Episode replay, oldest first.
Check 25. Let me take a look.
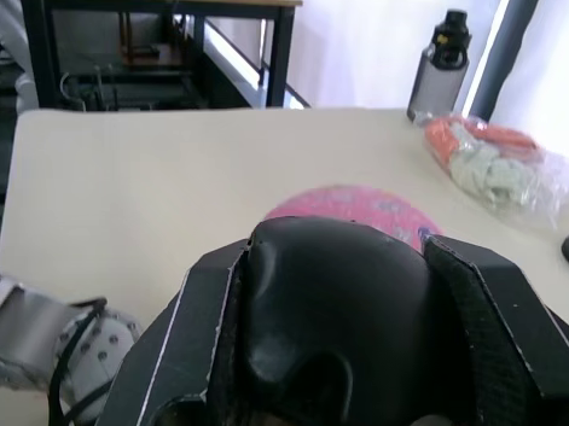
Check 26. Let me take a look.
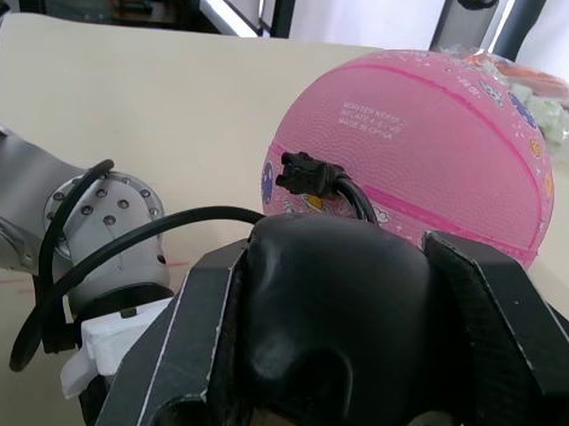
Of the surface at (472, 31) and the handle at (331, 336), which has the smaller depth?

The handle at (331, 336)

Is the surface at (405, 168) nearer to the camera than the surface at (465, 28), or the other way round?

The surface at (405, 168)

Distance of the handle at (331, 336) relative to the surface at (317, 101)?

~8.6 in

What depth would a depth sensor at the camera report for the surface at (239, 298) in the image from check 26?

~2.9 in

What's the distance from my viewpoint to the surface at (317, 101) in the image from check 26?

~10.6 in

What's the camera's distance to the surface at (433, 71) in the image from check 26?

~10.0 in

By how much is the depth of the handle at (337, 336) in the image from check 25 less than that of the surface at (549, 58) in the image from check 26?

33.8 in

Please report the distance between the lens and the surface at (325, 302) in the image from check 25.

~2.8 in

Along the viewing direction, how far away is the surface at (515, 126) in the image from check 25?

~39.5 in

